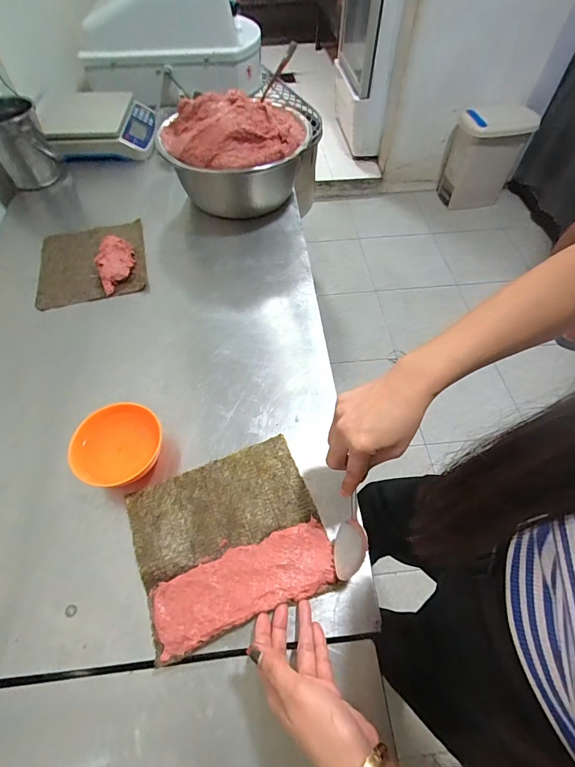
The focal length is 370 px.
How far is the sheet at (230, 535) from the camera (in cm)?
41.5
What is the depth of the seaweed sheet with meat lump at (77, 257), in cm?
65.6
